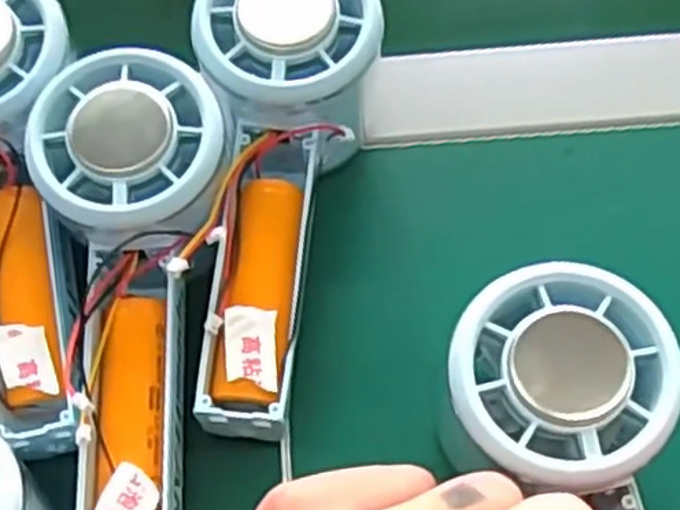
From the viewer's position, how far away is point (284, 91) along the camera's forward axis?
281 mm

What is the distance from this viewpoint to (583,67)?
1.196 feet

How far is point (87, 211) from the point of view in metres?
0.259

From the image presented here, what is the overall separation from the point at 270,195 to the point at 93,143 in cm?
5.7

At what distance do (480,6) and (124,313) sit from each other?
104.3cm

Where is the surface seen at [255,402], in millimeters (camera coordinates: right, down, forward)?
(-25, 43, 259)

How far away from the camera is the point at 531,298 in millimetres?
237

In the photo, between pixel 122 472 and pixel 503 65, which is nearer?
pixel 122 472

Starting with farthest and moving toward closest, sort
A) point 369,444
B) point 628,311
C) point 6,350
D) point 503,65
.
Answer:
1. point 503,65
2. point 369,444
3. point 6,350
4. point 628,311

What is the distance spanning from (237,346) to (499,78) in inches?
6.27

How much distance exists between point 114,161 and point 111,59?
3.4cm

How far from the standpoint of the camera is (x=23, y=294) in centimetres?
27.5

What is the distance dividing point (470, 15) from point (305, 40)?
98.7cm

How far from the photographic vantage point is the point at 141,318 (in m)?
0.266

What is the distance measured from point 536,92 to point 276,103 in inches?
4.87

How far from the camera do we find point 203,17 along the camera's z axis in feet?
0.931

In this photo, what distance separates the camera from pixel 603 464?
0.218 m

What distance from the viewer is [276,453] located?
0.915 ft

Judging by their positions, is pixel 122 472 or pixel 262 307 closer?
pixel 122 472

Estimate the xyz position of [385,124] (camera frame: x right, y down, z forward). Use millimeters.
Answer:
(16, -47, 334)

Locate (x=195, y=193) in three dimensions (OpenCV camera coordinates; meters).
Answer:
(-0.042, -0.018, 0.264)

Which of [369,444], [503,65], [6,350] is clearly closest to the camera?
[6,350]
